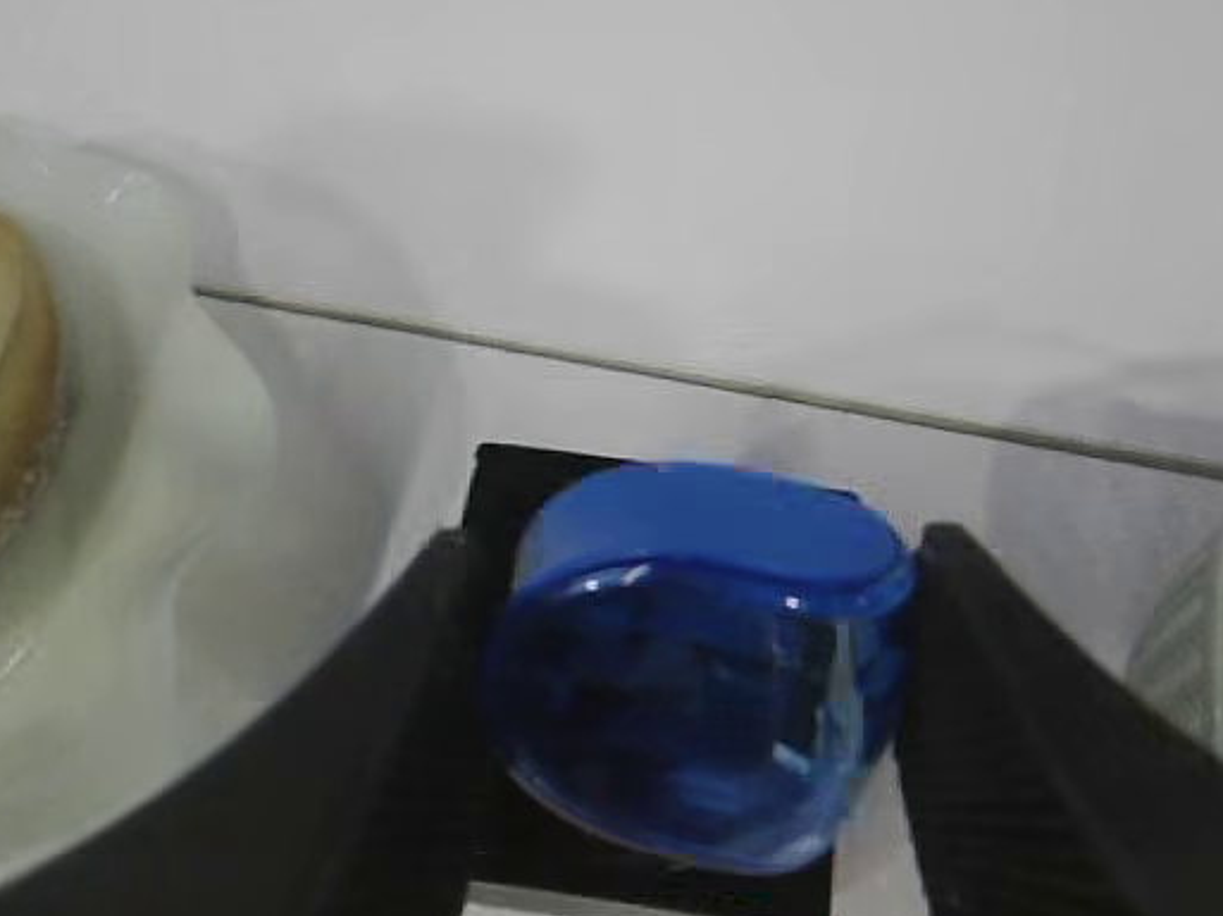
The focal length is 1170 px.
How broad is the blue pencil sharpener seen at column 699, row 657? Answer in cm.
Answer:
4 cm
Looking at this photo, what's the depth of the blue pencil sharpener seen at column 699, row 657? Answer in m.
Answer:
0.11 m
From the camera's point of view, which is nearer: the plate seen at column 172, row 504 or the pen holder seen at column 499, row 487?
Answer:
The pen holder
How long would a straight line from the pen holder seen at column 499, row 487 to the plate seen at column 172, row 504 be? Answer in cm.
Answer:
14 cm
